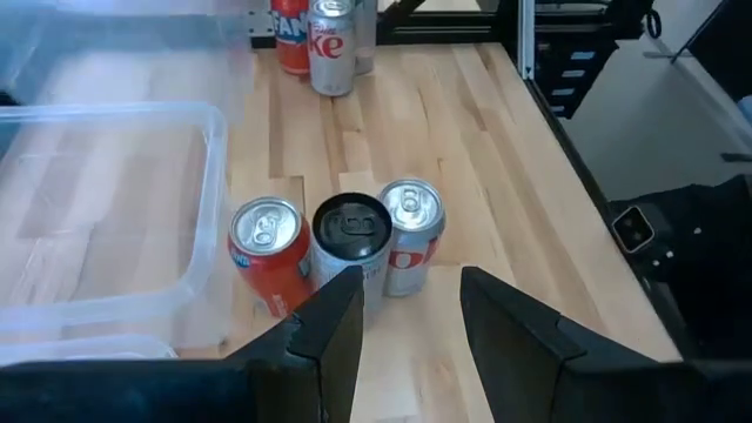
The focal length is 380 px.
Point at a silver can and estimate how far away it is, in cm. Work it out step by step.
Pixel: (337, 60)
Opposite edges: (309, 48), (355, 48)
Size in pixels = 355 − 309 = 46 px
Actual size ≈ 6.2 cm
Distance from the camera = focal length × actual size / size in pixels = 380 × 6.2 / 46 = 51.2 cm
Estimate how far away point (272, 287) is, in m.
0.31
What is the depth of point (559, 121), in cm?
57.3
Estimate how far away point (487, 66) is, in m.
0.64
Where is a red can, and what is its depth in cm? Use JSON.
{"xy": [288, 22], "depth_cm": 51.5}
